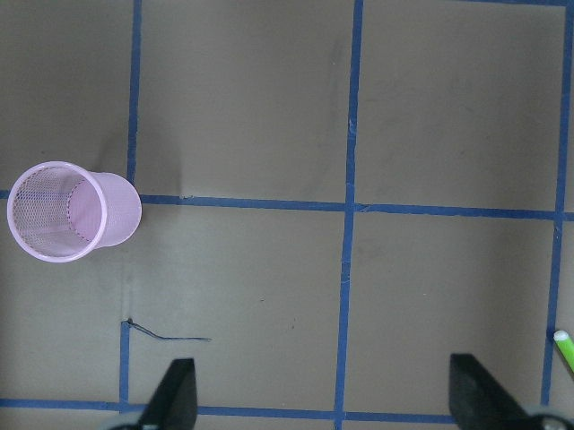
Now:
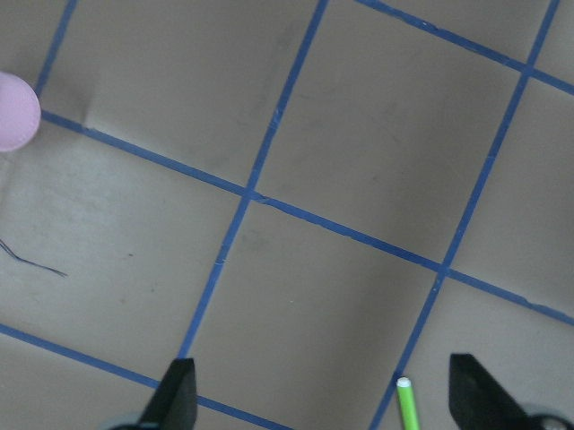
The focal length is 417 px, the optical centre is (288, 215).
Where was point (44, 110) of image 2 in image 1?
[141, 195]
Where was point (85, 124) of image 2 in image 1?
[183, 195]
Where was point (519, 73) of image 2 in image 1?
[564, 8]
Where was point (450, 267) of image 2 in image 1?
[565, 211]
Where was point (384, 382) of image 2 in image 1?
[540, 342]
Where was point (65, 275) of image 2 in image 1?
[210, 339]
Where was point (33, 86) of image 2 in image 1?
[125, 176]
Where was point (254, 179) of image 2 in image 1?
[350, 192]
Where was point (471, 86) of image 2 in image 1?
[522, 35]
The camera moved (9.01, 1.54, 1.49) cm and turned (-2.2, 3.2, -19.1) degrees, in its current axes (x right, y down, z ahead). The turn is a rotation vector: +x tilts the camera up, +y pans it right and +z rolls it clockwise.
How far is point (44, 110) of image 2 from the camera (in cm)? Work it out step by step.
Same point in image 1: (141, 195)
Lens distortion: small
Corrected for the turn = (141, 195) rotated by (2.2, -3.2, 19.1) degrees = (132, 126)
Shift in x = 132 - 44 = 88 px
Pixels from centre = 132 - 288 = -156 px
Depth = (focal length * move right - pixels from centre * move ahead) / shift = (417 * 9.01 - (-156) * 1.49) / 88 = (3757.17 - (-232.44)) / 88 = 3989.61 / 88 = 45.3 cm
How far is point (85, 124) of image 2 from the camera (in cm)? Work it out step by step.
Same point in image 1: (183, 195)
Lens distortion: small
Corrected for the turn = (183, 195) rotated by (2.2, -3.2, 19.1) degrees = (173, 141)
Shift in x = 173 - 85 = 88 px
Pixels from centre = 173 - 288 = -115 px
Depth = (focal length * move right - pixels from centre * move ahead) / shift = (417 * 9.01 - (-115) * 1.49) / 88 = (3757.17 - (-171.35)) / 88 = 3928.52 / 88 = 44.6 cm
